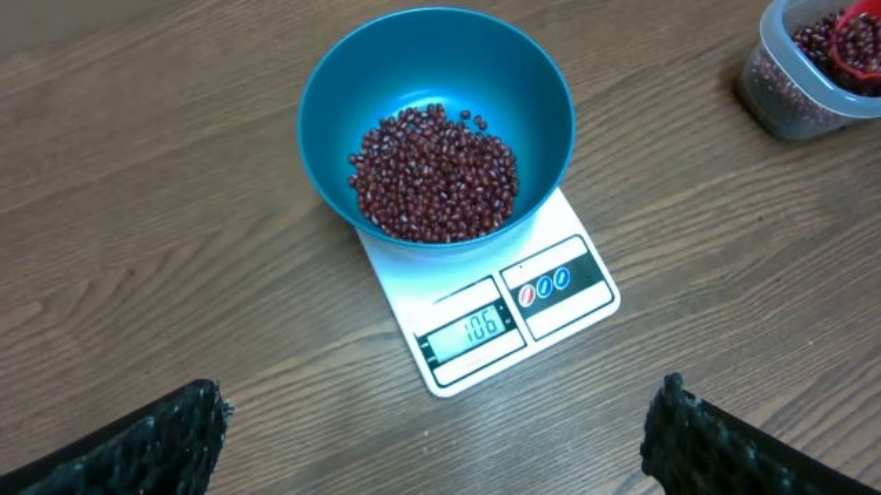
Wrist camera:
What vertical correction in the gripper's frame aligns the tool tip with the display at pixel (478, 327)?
11.6 centimeters down.
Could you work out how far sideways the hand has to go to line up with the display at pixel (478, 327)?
2.6 centimeters right.
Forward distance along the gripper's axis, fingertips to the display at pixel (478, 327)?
18.7 centimeters.
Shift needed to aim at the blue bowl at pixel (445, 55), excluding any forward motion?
0.2 centimeters right, 5.5 centimeters up.
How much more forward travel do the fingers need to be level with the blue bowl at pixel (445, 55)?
28.0 centimeters.
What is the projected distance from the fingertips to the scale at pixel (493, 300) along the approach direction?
19.9 centimeters.
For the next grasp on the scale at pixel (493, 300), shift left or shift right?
Right.
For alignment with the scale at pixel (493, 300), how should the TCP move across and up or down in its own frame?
3.7 centimeters right, 10.1 centimeters down.
